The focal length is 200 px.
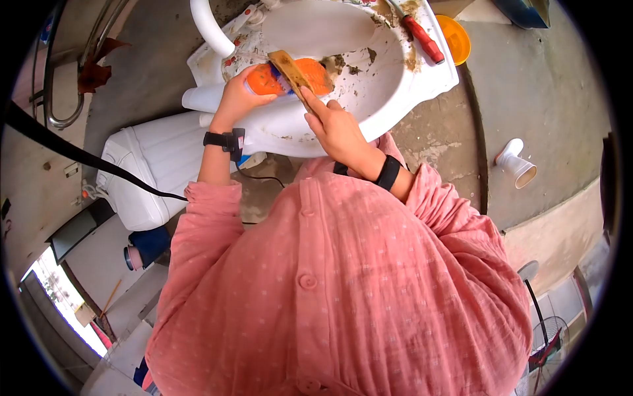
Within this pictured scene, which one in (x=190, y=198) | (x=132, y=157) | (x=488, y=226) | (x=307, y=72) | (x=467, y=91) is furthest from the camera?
(x=467, y=91)

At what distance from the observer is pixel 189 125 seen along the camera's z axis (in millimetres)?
723

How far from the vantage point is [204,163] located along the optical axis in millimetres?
325

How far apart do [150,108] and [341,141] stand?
71.3cm

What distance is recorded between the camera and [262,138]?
494 millimetres

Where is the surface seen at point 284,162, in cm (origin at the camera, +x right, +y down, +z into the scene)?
(-16.6, -15.8, 138.8)

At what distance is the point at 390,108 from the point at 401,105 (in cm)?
2.6

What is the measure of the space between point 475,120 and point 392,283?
1223 millimetres

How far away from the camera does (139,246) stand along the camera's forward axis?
5.713 ft

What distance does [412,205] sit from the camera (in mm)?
260

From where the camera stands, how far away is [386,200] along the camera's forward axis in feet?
0.758

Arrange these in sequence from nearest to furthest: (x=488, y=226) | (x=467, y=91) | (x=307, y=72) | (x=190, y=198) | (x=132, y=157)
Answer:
(x=488, y=226) → (x=190, y=198) → (x=307, y=72) → (x=132, y=157) → (x=467, y=91)

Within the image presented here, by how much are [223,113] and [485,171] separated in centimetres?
137.6

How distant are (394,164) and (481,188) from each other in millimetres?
1271

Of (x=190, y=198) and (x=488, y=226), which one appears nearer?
(x=488, y=226)

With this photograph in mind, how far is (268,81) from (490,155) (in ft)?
4.149

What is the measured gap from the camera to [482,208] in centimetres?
102.5

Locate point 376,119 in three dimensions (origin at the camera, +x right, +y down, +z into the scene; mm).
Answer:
(145, -140, 401)

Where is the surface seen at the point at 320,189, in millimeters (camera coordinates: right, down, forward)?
(17, 5, 281)

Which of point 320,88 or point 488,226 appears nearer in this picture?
point 488,226

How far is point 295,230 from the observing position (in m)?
0.219

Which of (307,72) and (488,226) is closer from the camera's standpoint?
(488,226)

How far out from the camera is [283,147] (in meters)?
0.481
